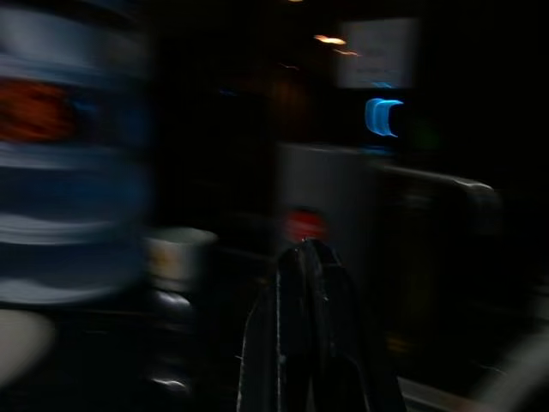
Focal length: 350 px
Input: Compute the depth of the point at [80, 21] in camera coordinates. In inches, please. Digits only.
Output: 17
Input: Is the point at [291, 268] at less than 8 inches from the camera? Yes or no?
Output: Yes.
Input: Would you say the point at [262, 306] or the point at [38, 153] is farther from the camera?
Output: point at [38, 153]
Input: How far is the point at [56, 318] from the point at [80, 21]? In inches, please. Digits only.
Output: 15
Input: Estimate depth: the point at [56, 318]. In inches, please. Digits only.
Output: 18
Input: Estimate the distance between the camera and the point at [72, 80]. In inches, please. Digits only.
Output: 17
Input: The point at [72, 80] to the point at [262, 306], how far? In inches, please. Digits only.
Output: 18
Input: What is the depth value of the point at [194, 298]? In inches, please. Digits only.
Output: 22
